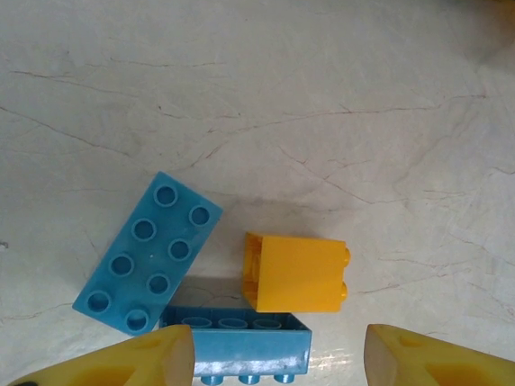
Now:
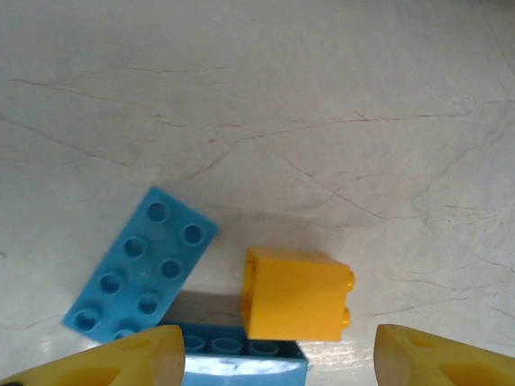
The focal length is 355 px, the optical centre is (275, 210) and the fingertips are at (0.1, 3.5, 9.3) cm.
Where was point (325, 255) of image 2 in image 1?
[320, 236]
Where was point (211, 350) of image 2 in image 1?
[218, 327]
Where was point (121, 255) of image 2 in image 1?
[130, 237]
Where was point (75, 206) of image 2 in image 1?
[79, 195]
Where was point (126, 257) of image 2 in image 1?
[136, 239]
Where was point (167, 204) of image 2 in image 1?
[174, 187]
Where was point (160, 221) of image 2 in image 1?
[168, 204]
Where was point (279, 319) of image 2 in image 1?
[283, 294]
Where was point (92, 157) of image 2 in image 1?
[95, 146]
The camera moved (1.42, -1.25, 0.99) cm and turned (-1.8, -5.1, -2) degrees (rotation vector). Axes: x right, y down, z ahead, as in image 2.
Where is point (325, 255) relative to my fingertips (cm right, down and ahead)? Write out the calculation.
Match in image 1: (320, 236)
Lens distortion: small
With the camera's turn undone = (320, 236) rotated by (1.8, 5.1, 2) degrees = (352, 227)
Shift in y = 227 - 255 = -28 px
Pixels from centre = 227 - 210 = 17 px
Depth = (focal length * move down - pixels from centre * move ahead) / shift = (355 * (-1.25) - 17 * 0.99) / (-28) = (-443.75 - 16.83) / (-28) = -460.58 / (-28) = 16.4 cm
Right of the camera = (x - centre x) * depth / focal length = (325 - 275) * 16.4 / 355 = 2.3 cm
Down from the camera = (y - centre y) * depth / focal length = (255 - 210) * 16.4 / 355 = 2.1 cm
From the fingertips = (right, down, depth) - fingertips = (2.3, 2.1, 16.4) - (0.1, 3.5, 9.3) = (2.2, -1.4, 7.1) cm
Would closing now pinch that exact spot? no
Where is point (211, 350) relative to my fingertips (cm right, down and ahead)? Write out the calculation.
Match in image 1: (218, 327)
Lens distortion: small
With the camera's turn undone = (218, 327) rotated by (1.8, 5.1, 2) degrees = (247, 312)
Shift in y = 312 - 350 = -38 px
Pixels from centre = 312 - 210 = 102 px
Depth = (focal length * move down - pixels from centre * move ahead) / shift = (355 * (-1.25) - 102 * 0.99) / (-38) = (-443.75 - 100.98) / (-38) = -544.73 / (-38) = 14.3 cm
Right of the camera = (x - centre x) * depth / focal length = (211 - 275) * 14.3 / 355 = -2.6 cm
Down from the camera = (y - centre y) * depth / focal length = (350 - 210) * 14.3 / 355 = 5.6 cm
From the fingertips = (right, down, depth) - fingertips = (-2.6, 5.6, 14.3) - (0.1, 3.5, 9.3) = (-2.7, 2.1, 5.0) cm
Would closing now pinch that exact spot? no
